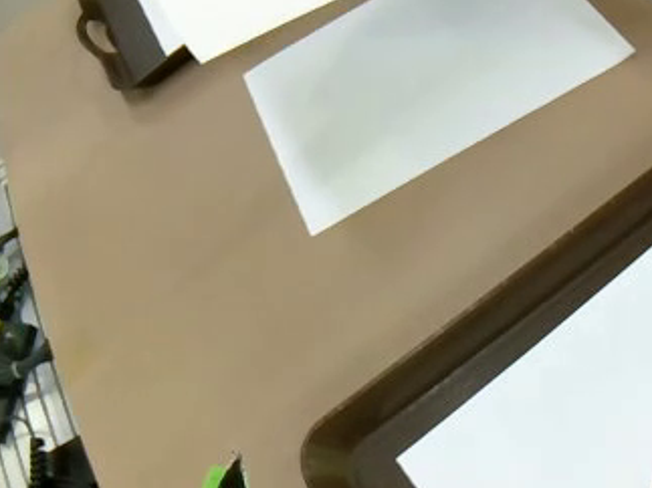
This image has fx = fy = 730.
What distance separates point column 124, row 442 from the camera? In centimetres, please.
~55.7 centimetres.
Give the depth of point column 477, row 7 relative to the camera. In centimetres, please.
~61.3 centimetres.
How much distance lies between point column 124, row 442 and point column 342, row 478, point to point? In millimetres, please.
~201 millimetres.
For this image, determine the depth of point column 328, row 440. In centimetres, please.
~46.0 centimetres.
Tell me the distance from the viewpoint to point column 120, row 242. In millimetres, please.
~657 millimetres.
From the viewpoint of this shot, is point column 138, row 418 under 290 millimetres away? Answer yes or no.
No.
